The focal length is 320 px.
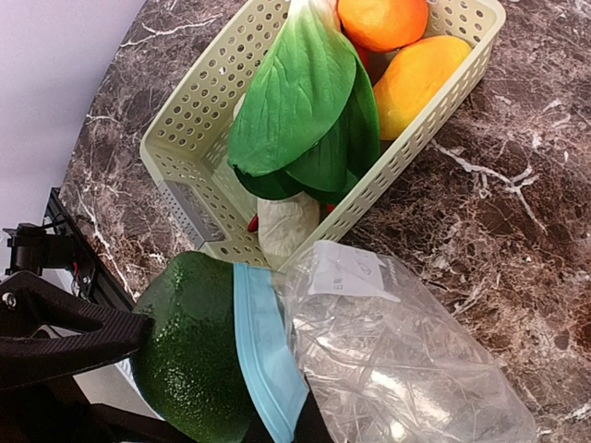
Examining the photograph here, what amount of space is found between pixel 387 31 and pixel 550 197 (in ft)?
0.61

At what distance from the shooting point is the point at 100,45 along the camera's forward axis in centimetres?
50.4

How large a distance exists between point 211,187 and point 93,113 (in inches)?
16.03

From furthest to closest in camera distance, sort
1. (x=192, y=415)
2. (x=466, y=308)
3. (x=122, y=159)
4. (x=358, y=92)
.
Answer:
(x=122, y=159) → (x=466, y=308) → (x=358, y=92) → (x=192, y=415)

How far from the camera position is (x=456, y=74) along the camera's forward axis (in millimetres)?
166

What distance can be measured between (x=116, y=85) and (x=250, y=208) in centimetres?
40.9

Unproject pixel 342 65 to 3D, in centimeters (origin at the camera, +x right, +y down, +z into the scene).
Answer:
(3.6, -10.3, 19.0)

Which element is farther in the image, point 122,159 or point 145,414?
point 122,159

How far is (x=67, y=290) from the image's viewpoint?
50.4cm

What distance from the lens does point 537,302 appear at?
195mm

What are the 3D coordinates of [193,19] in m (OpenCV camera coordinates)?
(-0.148, -0.320, 0.416)

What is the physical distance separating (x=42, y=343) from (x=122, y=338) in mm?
27

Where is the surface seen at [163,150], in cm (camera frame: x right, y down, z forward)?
(-13.1, -7.6, 31.5)

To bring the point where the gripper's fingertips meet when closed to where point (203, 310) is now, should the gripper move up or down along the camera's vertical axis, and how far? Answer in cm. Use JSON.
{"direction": "up", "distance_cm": 2.6}

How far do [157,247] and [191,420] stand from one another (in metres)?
0.33

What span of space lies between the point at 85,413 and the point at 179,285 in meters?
0.10

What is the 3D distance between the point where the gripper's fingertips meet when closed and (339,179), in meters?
0.14

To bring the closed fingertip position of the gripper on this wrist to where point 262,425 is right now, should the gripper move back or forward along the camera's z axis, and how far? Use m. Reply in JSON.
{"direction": "back", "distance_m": 0.031}

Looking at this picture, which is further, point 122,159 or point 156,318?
point 122,159

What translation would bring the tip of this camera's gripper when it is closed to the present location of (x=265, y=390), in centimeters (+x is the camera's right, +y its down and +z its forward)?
(-0.6, -0.8, -2.0)

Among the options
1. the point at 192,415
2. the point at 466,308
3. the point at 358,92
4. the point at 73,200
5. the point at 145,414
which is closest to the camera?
the point at 192,415

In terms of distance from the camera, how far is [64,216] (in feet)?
1.72

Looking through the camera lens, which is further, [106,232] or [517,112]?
[106,232]

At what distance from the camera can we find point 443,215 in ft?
0.79

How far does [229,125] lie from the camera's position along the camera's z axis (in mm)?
352

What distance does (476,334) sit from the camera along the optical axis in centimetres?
21.7

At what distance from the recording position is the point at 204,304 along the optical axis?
0.296ft
